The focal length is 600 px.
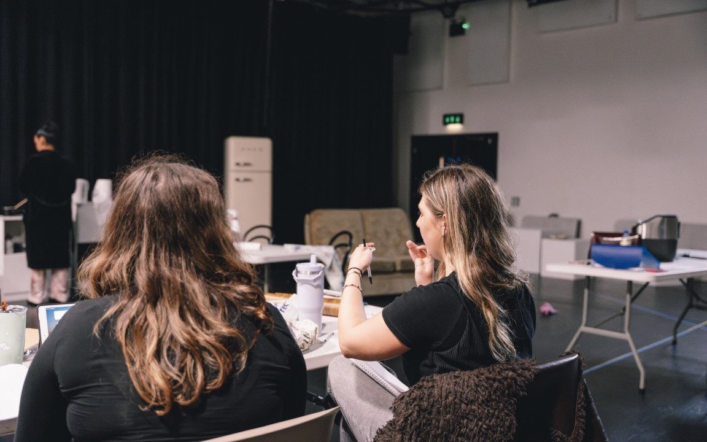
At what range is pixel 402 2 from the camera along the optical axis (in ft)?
30.0

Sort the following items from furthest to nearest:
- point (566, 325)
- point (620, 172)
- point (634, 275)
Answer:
point (620, 172), point (566, 325), point (634, 275)

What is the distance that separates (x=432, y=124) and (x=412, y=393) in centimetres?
875

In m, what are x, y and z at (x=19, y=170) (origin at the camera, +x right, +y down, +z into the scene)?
(-3.60, -0.55, 6.49)

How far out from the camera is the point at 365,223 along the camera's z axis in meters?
7.48

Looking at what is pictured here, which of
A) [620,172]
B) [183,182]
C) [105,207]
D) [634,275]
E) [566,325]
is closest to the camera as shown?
[183,182]

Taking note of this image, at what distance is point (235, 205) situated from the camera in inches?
298

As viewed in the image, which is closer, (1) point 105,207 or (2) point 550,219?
(1) point 105,207

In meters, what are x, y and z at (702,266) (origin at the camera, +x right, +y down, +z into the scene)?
(2.16, 0.28, 3.73)

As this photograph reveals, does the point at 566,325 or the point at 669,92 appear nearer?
the point at 566,325

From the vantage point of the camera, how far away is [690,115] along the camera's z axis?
24.3 feet

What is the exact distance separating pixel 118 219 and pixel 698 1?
8.09 m

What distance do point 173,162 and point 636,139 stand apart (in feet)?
25.7

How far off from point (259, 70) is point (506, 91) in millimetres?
3653

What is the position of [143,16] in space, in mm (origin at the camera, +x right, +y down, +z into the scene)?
(-2526, -2452, 7238)

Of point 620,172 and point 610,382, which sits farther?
point 620,172

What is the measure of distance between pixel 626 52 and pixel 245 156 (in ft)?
16.9

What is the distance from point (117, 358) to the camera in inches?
39.9

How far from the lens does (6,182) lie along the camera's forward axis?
6383 millimetres

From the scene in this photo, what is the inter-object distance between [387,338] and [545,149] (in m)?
7.75

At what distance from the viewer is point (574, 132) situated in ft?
27.4

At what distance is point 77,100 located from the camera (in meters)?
6.86

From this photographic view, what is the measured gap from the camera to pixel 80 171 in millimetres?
6910
